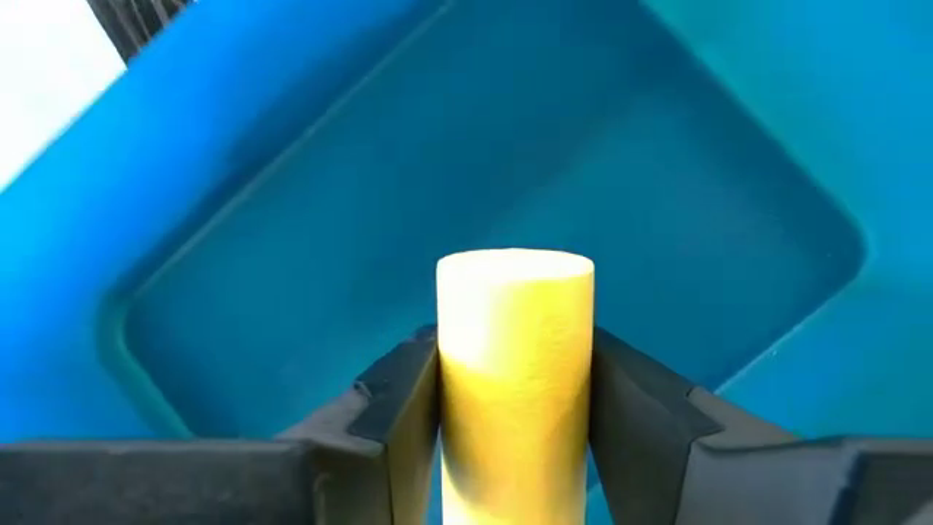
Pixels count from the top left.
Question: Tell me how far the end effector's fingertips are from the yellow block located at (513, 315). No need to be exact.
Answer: roughly 3 centimetres

